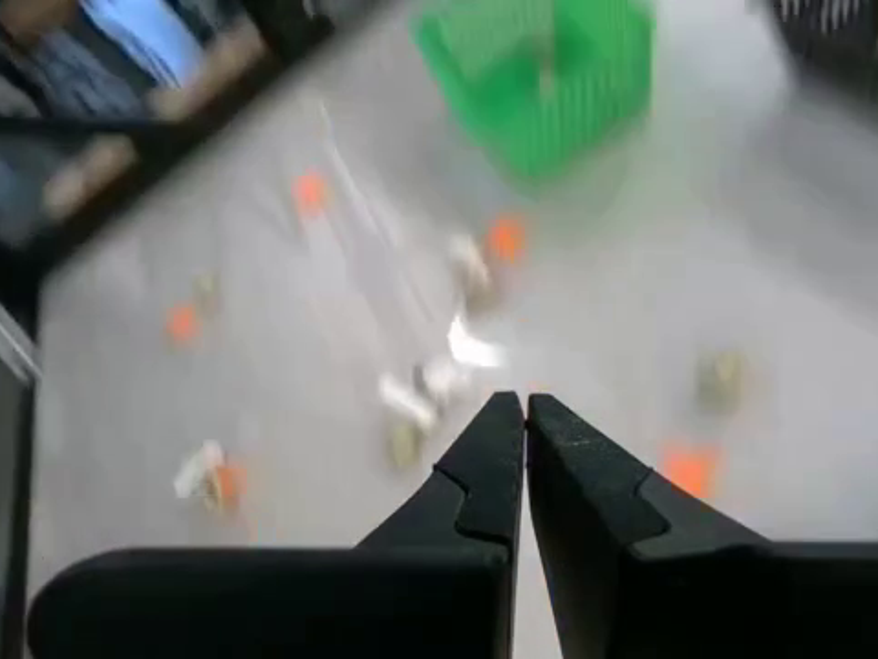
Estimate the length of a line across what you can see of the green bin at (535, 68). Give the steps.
Actual span ≈ 12.1 cm
Opposite edges: (441, 91), (650, 91)
Span in pixels = 650 − 441 = 209 px
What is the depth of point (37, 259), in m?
0.577
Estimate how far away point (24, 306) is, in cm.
56.6
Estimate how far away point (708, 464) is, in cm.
24.1
